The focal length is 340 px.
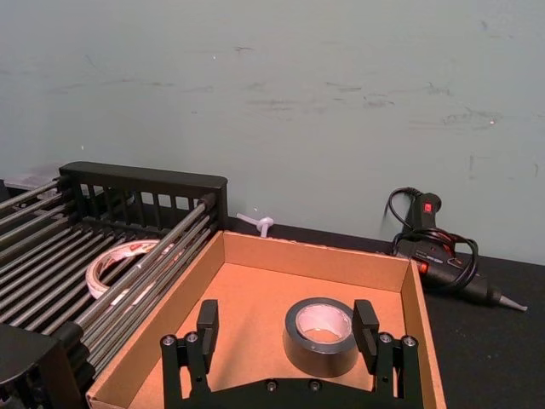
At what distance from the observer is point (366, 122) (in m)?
0.378

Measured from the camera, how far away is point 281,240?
1.148 feet

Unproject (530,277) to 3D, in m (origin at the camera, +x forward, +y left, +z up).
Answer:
(0.355, -0.274, -0.073)

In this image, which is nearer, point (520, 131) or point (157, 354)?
point (157, 354)

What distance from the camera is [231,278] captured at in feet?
1.155

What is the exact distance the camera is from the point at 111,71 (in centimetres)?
45.2

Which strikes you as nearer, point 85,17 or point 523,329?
point 523,329

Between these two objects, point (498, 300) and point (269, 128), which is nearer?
point (498, 300)

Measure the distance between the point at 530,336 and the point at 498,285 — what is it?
0.230ft

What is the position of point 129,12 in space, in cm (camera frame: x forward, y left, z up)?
(41.1, 17.9, 24.4)

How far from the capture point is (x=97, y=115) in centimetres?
48.9

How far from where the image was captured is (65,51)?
1.520 feet

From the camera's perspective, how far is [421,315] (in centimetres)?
25.2

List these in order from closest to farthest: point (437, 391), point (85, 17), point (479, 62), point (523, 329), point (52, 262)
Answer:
point (437, 391) < point (523, 329) < point (479, 62) < point (52, 262) < point (85, 17)

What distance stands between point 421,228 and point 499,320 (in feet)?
0.347

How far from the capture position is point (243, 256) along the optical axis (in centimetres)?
36.7

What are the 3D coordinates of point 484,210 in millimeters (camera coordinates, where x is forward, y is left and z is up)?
(378, -239, -1)

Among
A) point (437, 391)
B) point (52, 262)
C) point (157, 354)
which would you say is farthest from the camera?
point (52, 262)

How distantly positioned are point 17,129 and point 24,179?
144mm

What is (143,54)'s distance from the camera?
0.428 metres

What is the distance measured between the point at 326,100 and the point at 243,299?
237mm

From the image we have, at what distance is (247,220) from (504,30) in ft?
1.146

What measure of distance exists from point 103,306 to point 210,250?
13.6 cm
